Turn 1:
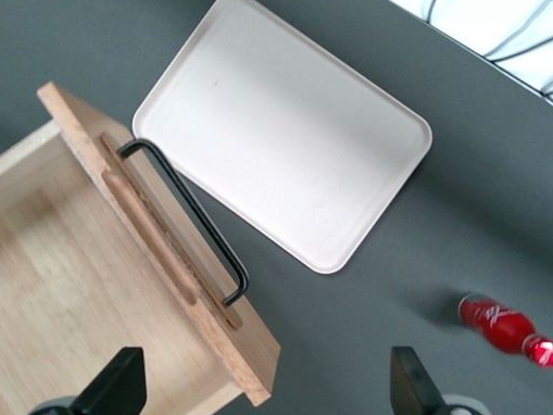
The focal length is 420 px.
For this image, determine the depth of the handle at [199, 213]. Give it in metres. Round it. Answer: 0.36
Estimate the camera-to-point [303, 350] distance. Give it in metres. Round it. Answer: 0.61
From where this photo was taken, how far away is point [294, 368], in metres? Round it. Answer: 0.61
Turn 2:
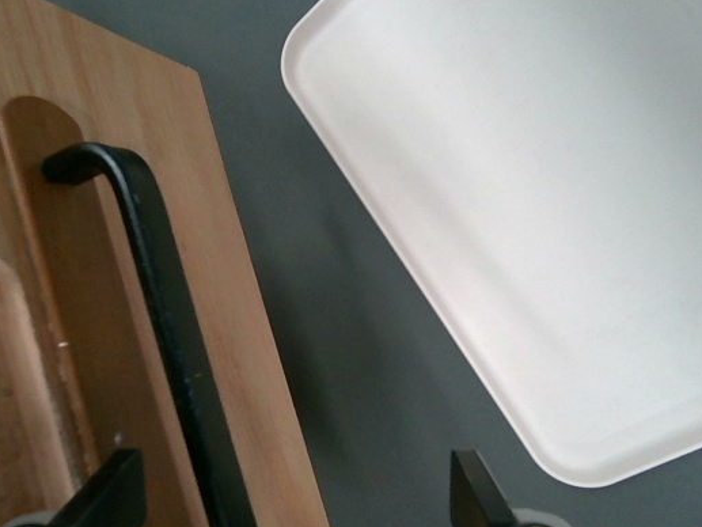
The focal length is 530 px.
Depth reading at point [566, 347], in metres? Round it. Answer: 0.35
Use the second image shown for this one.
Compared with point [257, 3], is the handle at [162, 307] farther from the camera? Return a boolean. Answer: false
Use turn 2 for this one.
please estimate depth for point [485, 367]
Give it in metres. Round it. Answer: 0.37
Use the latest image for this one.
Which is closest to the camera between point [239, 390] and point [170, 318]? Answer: point [170, 318]
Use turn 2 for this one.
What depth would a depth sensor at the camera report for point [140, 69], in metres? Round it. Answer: 0.19
